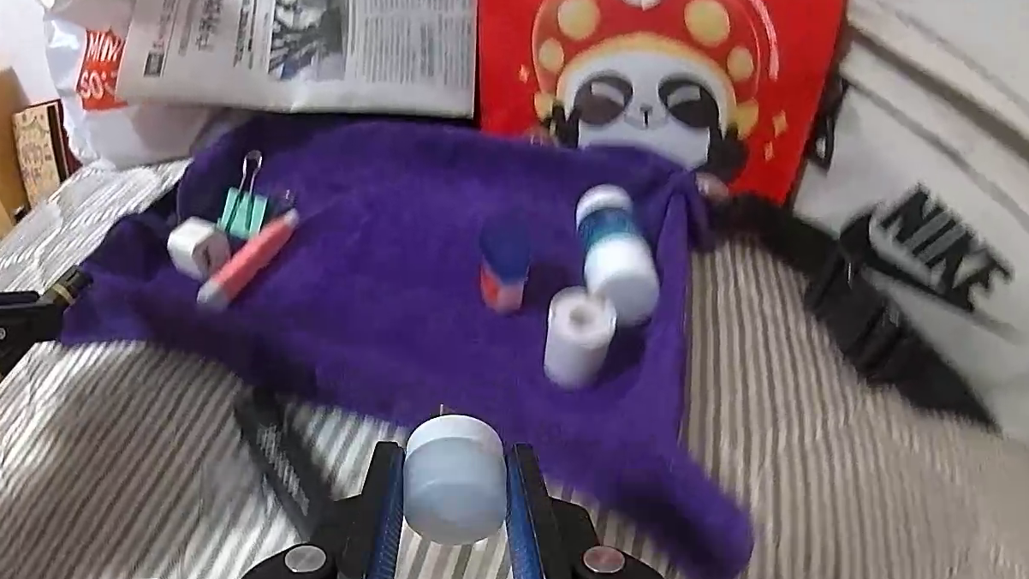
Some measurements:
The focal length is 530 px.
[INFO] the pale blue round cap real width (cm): 2.1
